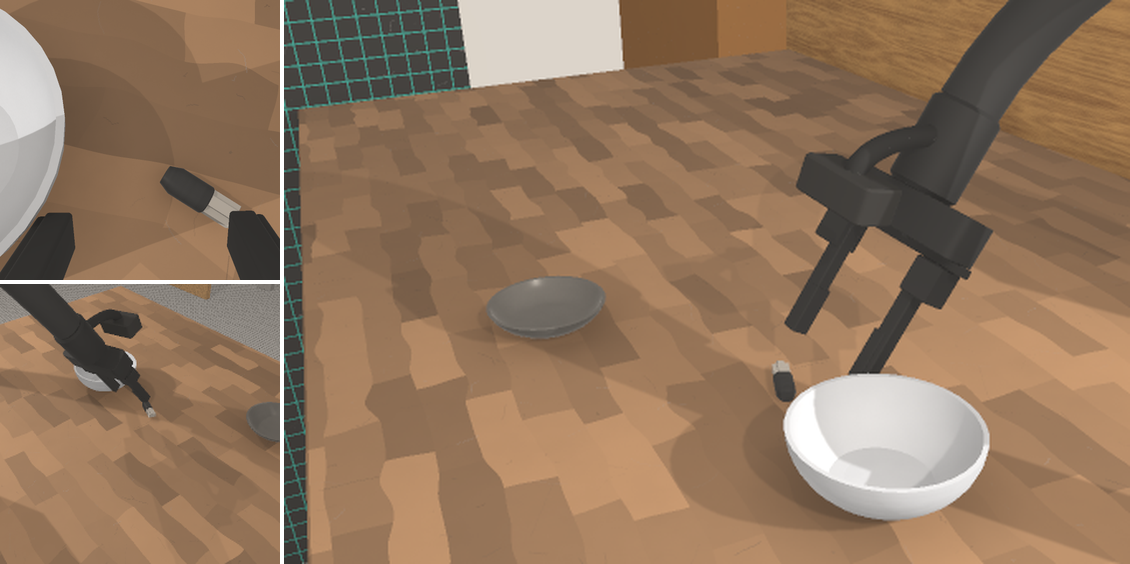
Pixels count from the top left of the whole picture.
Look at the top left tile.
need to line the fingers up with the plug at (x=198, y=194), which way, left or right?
For the plug at (x=198, y=194), it's right.
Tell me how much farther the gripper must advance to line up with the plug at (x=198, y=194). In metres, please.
Around 0.030 metres forward.
